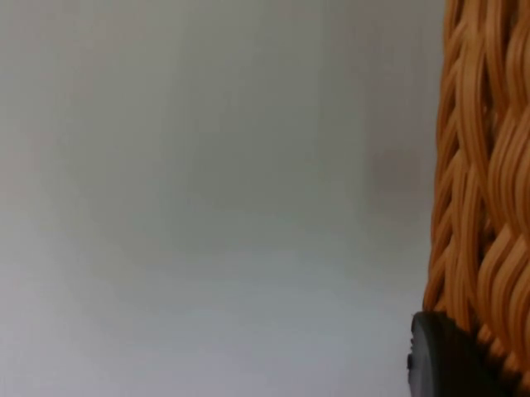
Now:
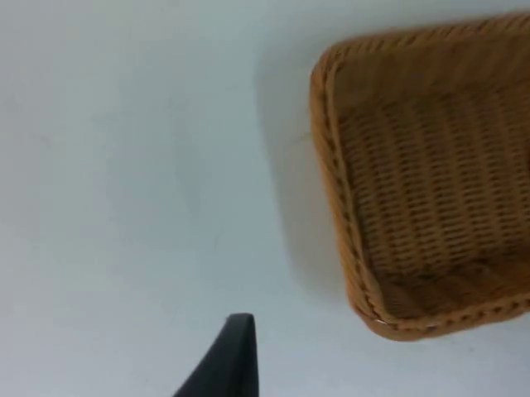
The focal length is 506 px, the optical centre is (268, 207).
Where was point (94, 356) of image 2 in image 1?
out of view
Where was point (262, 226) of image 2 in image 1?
out of view
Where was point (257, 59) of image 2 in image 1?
out of view
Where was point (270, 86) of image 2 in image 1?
out of view
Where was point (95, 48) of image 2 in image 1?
out of view
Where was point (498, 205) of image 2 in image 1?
out of view
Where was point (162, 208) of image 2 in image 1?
out of view
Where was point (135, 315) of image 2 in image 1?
out of view
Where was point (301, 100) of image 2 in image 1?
out of view
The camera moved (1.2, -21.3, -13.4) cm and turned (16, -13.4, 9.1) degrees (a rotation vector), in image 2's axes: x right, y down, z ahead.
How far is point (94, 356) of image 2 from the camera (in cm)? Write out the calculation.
Match in image 1: out of view, so can't triangulate
Depth by eye ≈ 35.5 cm
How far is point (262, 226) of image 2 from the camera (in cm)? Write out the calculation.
Match in image 1: out of view, so can't triangulate
Depth by eye ≈ 38.7 cm
